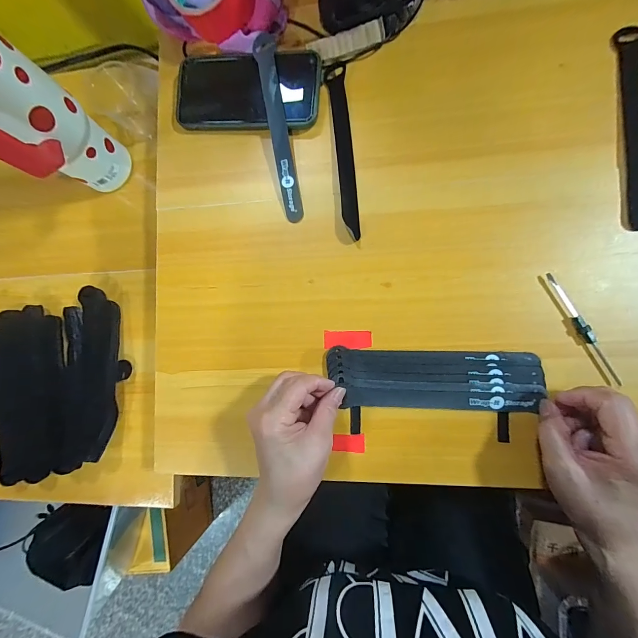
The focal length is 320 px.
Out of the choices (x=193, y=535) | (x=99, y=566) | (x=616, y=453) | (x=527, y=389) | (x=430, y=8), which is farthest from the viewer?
(x=193, y=535)

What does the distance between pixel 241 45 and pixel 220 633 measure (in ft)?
1.91

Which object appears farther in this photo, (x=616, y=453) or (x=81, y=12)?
(x=81, y=12)

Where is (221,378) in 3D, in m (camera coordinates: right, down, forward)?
(-0.106, 0.065, 0.349)

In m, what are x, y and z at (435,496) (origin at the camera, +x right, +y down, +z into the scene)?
(0.133, 0.202, 0.367)

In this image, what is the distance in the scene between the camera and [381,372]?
0.32 meters

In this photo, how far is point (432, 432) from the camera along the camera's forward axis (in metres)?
0.32

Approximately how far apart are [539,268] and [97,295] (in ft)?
1.68

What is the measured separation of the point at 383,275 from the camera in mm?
330

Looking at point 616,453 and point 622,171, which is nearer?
point 616,453

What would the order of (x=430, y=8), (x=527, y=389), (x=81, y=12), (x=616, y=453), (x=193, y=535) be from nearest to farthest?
(x=616, y=453) < (x=527, y=389) < (x=430, y=8) < (x=81, y=12) < (x=193, y=535)

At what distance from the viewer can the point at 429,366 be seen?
31.7 centimetres

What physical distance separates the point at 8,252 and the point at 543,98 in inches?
29.32

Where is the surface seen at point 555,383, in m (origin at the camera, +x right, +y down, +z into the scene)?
(0.227, 0.062, 0.310)

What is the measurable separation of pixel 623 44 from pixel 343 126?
274 mm

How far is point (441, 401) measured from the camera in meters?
0.31

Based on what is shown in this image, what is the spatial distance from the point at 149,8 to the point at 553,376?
1.904ft

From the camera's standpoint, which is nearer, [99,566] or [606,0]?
[606,0]

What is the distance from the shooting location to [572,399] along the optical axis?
267mm

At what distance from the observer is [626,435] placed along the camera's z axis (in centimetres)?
23.3

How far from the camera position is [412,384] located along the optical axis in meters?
0.32

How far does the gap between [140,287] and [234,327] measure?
0.18 meters

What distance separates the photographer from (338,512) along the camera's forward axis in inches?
15.28
